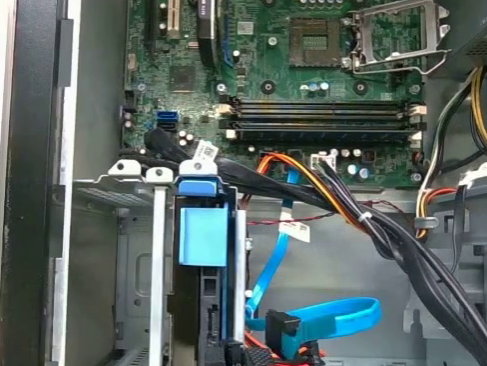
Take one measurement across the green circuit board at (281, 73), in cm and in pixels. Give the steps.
Actual size ~ 23.9 cm
Endpoints: (127, 66), (420, 80)
Size in the image = sqrt((420 - 127)**2 + (80 - 66)**2) = 293 px
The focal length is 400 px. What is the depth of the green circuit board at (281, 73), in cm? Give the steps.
Depth = focal length * actual size / size in the image = 400 * 23.9 / 293 = 32.6 cm
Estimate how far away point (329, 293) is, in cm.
32.9
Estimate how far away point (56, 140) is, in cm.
17.4
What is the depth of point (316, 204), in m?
0.267
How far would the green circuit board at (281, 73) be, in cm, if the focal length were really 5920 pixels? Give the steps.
Depth = focal length * actual size / size in the image = 5920 * 23.9 / 293 = 482.9 cm
